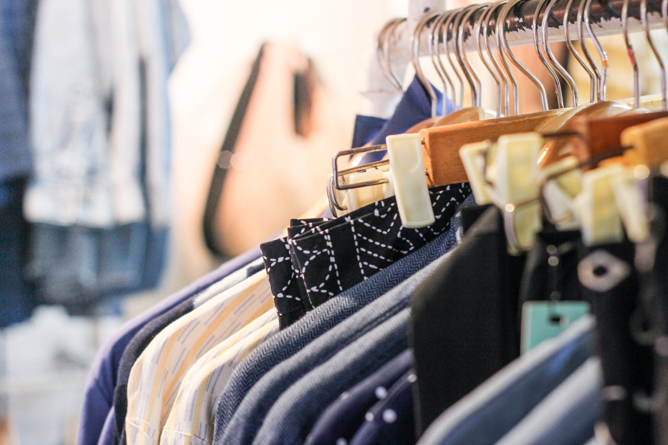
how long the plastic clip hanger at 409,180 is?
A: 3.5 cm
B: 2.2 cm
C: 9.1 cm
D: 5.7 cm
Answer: D
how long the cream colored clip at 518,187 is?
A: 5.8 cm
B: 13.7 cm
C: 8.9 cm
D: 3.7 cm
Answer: A
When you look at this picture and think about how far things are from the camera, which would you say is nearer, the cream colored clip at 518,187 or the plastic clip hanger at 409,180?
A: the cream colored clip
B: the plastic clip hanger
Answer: A
